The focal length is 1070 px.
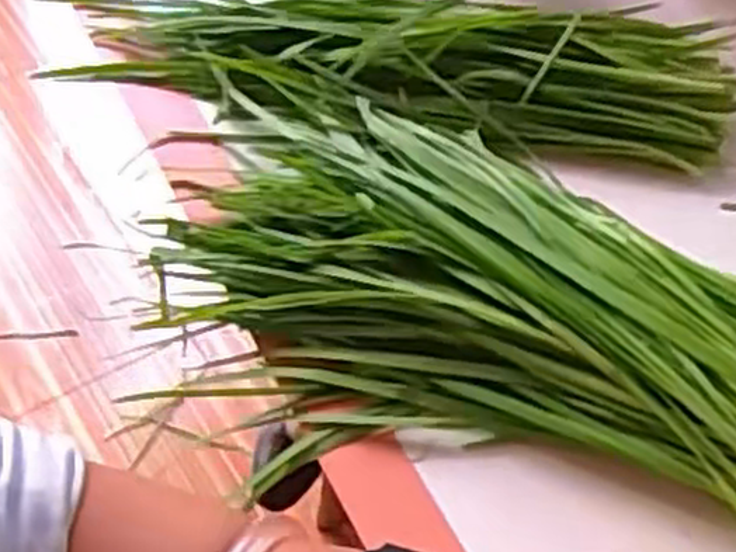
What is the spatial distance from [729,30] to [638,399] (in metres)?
0.243

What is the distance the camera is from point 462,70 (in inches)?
22.41

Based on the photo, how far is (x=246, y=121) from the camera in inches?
22.53

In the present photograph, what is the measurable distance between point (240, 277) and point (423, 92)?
14.7 centimetres

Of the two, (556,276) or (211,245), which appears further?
(211,245)

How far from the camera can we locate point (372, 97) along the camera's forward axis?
1.851ft

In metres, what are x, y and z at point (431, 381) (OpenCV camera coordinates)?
(0.027, 0.045, 0.459)

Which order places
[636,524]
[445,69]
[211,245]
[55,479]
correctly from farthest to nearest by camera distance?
[445,69] > [211,245] > [636,524] > [55,479]

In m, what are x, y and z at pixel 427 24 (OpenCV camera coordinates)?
(0.032, -0.135, 0.575)

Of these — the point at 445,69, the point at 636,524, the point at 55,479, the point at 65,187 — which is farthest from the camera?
the point at 65,187

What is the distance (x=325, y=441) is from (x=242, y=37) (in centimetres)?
25.0

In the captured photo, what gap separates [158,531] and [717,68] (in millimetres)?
381

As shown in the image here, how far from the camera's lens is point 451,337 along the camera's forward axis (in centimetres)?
46.0

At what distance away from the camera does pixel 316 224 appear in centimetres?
50.5

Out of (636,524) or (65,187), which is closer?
(636,524)

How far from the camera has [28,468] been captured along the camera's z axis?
373 mm

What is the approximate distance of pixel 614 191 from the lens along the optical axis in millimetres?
545

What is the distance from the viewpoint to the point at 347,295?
1.553ft

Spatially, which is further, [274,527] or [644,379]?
[644,379]

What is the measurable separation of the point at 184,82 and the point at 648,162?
252mm

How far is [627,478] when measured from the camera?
1.442 ft

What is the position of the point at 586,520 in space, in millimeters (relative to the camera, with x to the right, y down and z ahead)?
(90, 100, 438)

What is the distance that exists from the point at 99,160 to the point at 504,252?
1.257 metres
